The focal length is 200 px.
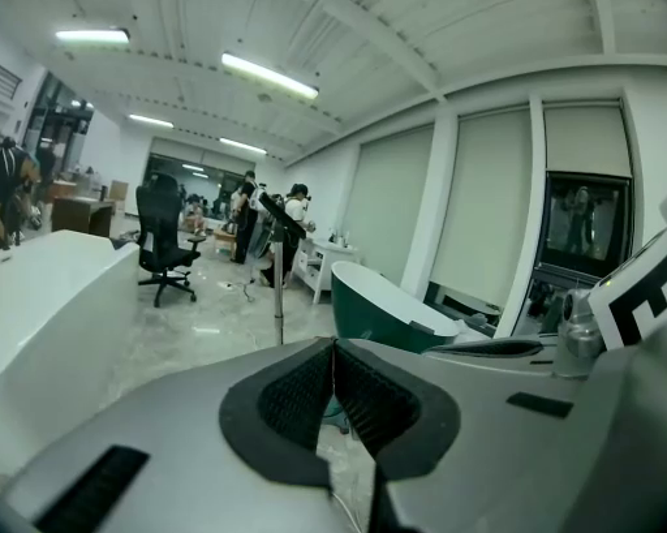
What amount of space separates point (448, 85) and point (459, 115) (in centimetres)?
38.3

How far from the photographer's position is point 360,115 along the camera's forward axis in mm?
2620

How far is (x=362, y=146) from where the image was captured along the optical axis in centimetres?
304.0

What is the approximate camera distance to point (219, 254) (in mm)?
3438

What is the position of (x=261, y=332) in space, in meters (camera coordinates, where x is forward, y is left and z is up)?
(1.636, 0.622, -0.588)

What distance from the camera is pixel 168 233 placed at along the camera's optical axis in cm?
134.5

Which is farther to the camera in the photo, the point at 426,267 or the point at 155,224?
the point at 426,267

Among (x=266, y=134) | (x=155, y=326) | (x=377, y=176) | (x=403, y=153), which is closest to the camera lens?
(x=155, y=326)

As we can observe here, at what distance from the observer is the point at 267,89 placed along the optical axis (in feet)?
7.140

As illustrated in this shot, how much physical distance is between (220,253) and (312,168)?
2.764m

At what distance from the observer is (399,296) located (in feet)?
6.116

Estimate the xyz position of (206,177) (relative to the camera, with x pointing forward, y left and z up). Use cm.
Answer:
(425.9, 333.7, 223.6)

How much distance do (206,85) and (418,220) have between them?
3.909 m

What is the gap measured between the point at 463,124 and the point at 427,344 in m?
2.245

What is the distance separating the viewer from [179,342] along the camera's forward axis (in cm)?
117.5

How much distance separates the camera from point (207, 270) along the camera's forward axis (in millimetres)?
2575

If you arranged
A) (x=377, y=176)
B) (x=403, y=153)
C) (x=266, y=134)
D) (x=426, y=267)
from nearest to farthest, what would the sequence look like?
(x=426, y=267), (x=403, y=153), (x=377, y=176), (x=266, y=134)

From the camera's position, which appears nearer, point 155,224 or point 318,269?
point 155,224

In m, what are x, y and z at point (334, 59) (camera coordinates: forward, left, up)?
(1.484, -0.013, 2.288)

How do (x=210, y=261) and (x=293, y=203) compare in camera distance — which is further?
(x=210, y=261)

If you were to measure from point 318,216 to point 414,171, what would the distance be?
6.699ft

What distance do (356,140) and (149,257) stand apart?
334.4 centimetres

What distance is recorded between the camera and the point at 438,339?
116.1cm
